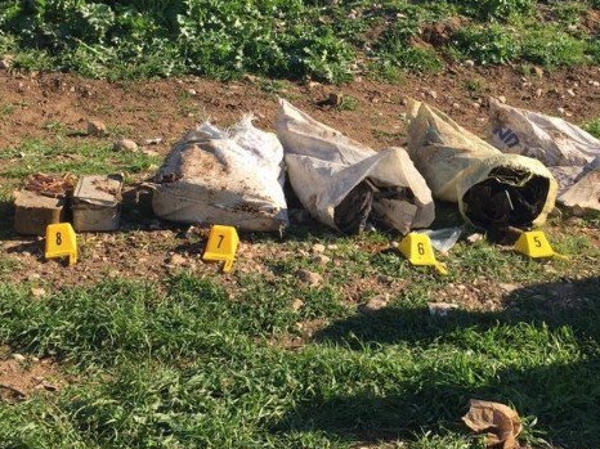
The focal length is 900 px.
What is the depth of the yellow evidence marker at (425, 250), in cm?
474.6
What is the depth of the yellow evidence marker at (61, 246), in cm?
440.2
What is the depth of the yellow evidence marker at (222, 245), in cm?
451.6
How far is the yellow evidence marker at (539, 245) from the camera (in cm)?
499.2
